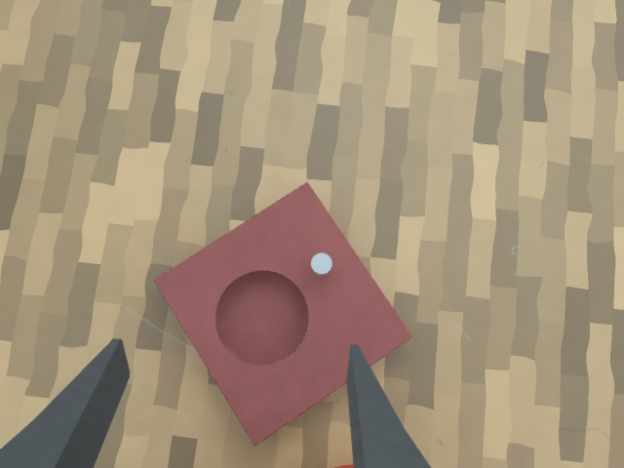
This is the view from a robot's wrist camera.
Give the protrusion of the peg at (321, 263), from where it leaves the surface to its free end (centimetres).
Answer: 1.1 centimetres.
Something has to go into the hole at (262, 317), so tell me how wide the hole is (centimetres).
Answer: 3.6 centimetres.
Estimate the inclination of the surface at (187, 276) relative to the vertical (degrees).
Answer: 90 deg.
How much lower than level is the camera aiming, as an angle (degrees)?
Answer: 81 deg.
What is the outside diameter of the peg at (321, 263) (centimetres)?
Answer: 0.8 centimetres.
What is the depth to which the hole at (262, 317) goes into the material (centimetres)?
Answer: 0.8 centimetres.
